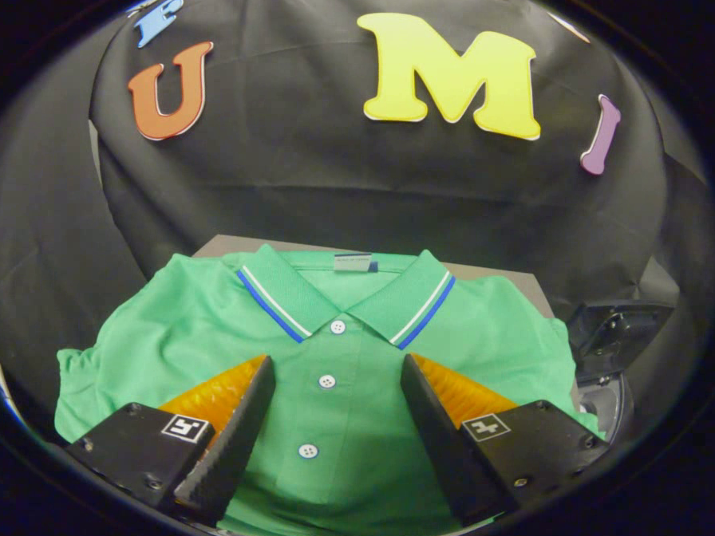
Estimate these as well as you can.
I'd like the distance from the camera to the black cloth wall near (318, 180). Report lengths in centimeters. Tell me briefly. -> It's 51 centimeters away.
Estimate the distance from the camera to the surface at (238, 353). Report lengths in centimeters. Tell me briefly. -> 15 centimeters.
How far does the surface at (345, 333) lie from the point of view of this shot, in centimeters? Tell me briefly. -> I'd say 17 centimeters.
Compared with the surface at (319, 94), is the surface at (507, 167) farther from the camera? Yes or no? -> yes
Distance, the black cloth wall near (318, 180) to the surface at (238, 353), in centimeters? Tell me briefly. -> That's roughly 46 centimeters.
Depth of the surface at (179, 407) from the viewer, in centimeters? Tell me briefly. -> That's 7 centimeters.
